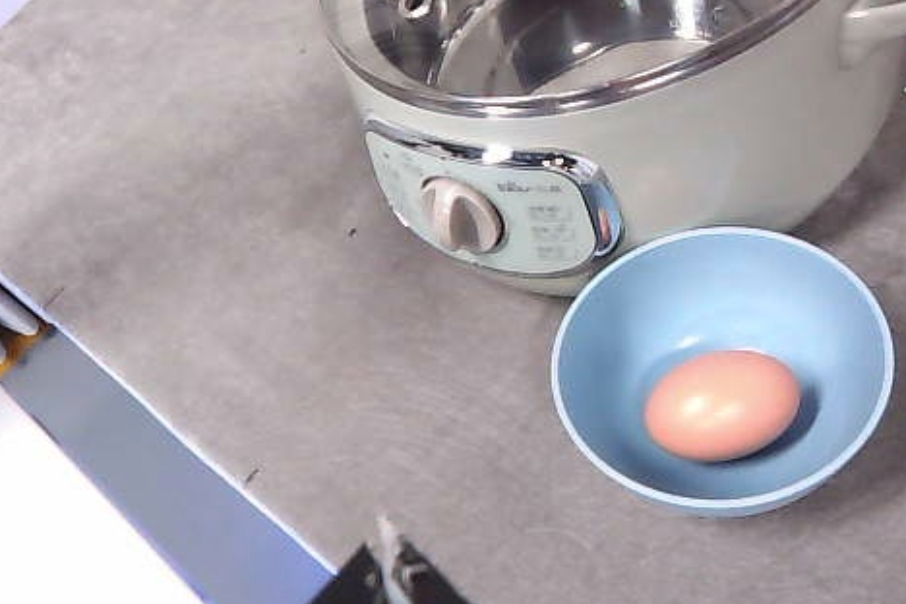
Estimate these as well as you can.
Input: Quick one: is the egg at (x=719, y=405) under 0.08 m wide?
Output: Yes
